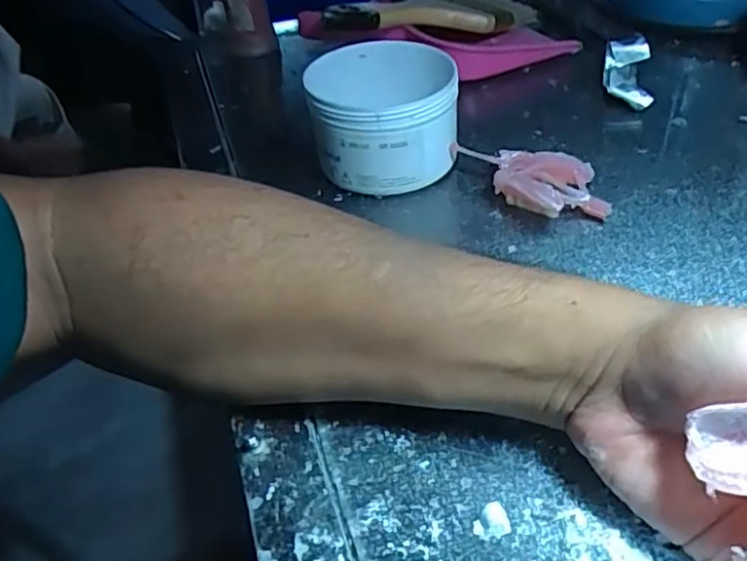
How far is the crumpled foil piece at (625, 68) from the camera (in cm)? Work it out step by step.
Edges: (632, 36), (637, 112)
Physical size ≈ 5.6 cm
Size in the image = √((637 − 632)² + (112 − 36)²) = 76 px
Focal length ≈ 630 px
Depth = focal length × physical size / size in the image = 630 × 5.6 / 76 = 46.4 cm
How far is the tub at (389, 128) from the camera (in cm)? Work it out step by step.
Edges: (305, 96), (458, 96)
Physical size ≈ 9.8 cm
Size in the image = 458 − 305 = 153 px
Depth = focal length × physical size / size in the image = 630 × 9.8 / 153 = 40.4 cm
